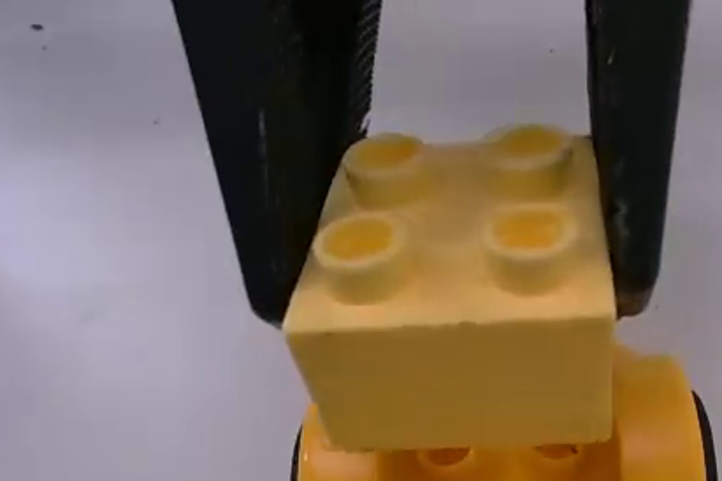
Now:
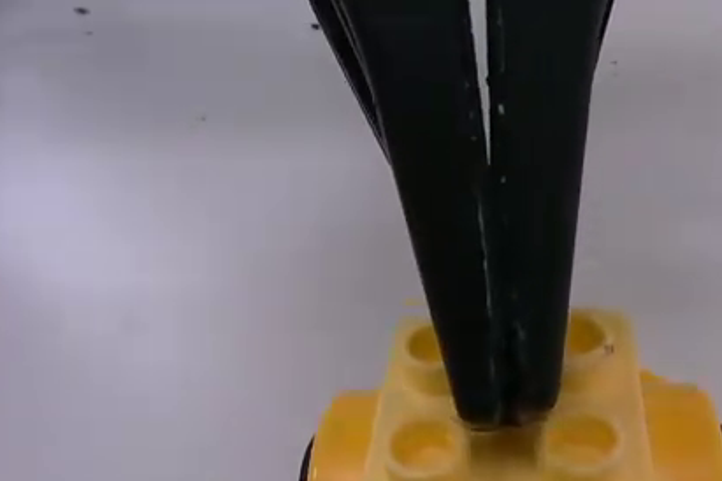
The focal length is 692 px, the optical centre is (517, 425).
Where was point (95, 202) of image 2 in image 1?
[56, 204]
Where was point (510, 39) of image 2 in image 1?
moved
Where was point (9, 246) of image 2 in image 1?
out of view
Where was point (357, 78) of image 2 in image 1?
moved
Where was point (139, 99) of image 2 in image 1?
[96, 107]
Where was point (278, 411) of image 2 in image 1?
[232, 382]
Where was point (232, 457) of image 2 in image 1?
[189, 425]
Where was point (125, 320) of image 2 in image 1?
[87, 309]
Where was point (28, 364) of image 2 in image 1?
out of view
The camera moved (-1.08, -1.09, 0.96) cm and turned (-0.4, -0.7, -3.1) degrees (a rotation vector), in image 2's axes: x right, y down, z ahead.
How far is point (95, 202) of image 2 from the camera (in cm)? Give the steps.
Match in image 1: (56, 204)
Lens distortion: small
Without the rotation = (56, 204) rotated by (0.4, 0.7, 3.1) degrees = (80, 176)
Disparity in y = 176 - 202 = -26 px
Pixels from centre = 176 - 425 = -249 px
Depth = (focal length · move down - pixels from centre · move ahead) / disparity = (692 · (-1.09) - (-249) · 0.96) / (-26) = (-754.28 - (-239.04)) / (-26) = -515.24 / (-26) = 19.8 cm
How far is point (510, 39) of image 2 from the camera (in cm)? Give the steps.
Match in image 1: it moved, so can't triangulate
Depth ≈ 5.6 cm
